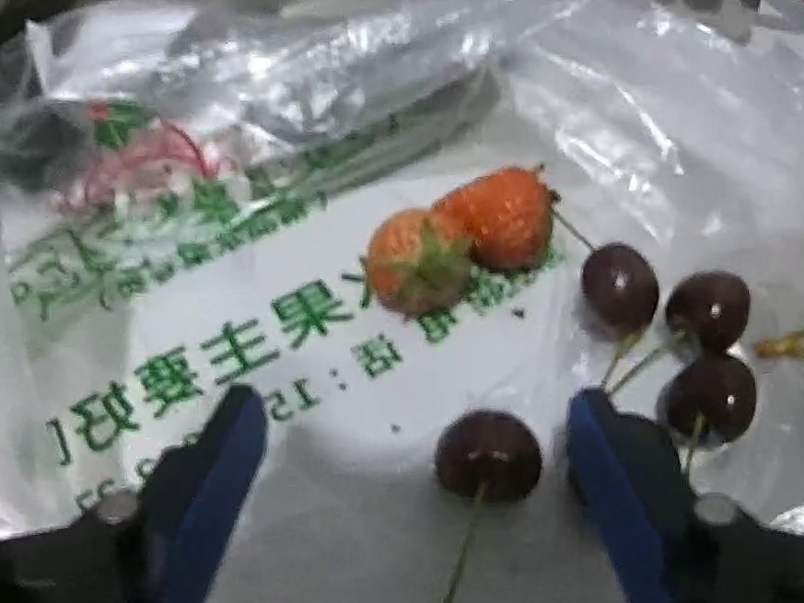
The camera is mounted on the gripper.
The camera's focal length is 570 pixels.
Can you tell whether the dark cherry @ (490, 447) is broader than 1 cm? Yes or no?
Yes
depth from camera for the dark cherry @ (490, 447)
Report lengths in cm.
Approx. 13 cm
